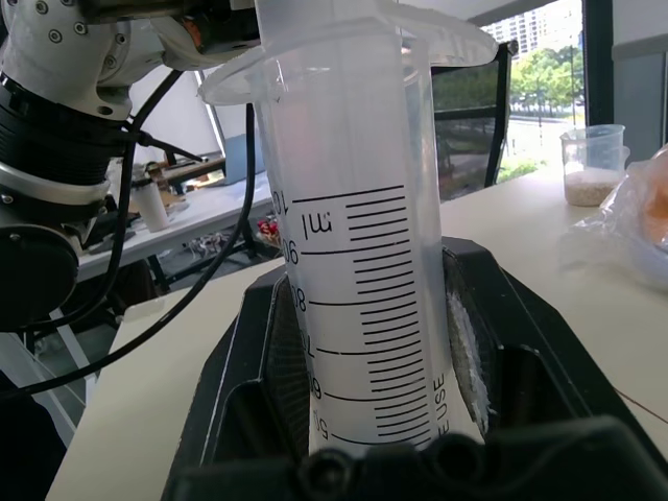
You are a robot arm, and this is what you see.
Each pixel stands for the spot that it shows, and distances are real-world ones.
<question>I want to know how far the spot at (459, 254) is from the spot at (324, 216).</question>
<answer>1.0 inches</answer>
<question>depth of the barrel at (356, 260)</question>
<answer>2.8 inches</answer>
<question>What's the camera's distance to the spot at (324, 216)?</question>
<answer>2.8 inches</answer>
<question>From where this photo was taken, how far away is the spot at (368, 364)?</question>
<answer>3.0 inches</answer>
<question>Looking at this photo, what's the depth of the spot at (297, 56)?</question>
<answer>2.7 inches</answer>
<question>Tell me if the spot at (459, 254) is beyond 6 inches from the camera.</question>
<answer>no</answer>
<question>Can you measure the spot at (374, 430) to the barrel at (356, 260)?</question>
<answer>1.4 inches</answer>
